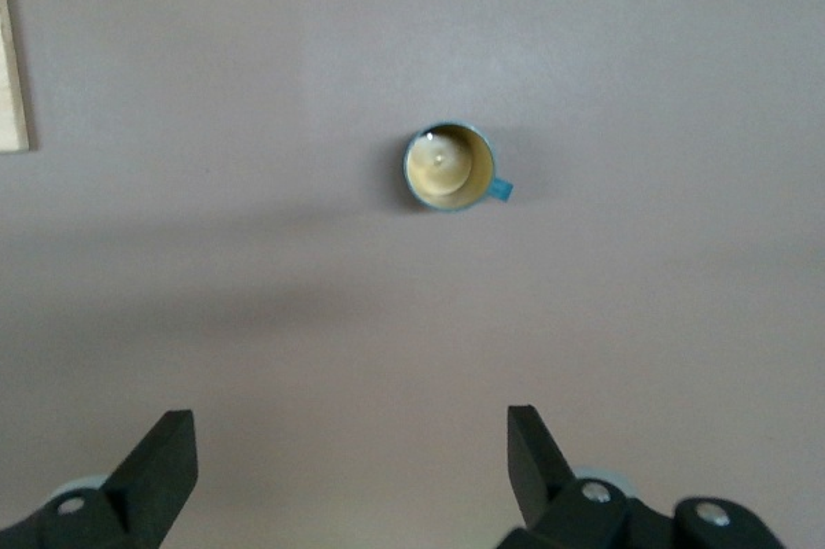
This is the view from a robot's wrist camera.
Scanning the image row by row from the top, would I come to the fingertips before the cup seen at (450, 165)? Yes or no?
No.
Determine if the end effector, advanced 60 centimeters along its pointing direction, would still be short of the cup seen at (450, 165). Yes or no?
No.
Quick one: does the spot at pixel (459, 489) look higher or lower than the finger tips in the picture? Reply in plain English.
The spot at pixel (459, 489) is lower in the picture.
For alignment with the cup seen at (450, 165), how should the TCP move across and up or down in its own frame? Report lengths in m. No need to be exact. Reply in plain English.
To center the cup seen at (450, 165) on the tool axis, the gripper moves 0.08 meters to the right and 0.07 meters up.
